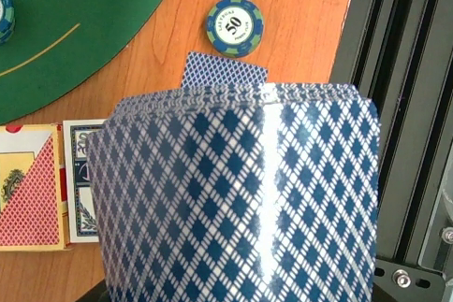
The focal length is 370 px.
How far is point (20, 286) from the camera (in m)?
0.29
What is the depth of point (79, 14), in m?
0.27
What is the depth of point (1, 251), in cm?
26.6
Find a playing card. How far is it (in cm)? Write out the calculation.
Position in the image: (83, 224)
Opposite edges: (83, 120), (83, 241)
Size in the image = 241 - 120 = 121 px
Actual size ≈ 8.7 cm
Depth = focal length × actual size / size in the image = 370 × 8.7 / 121 = 26.6 cm
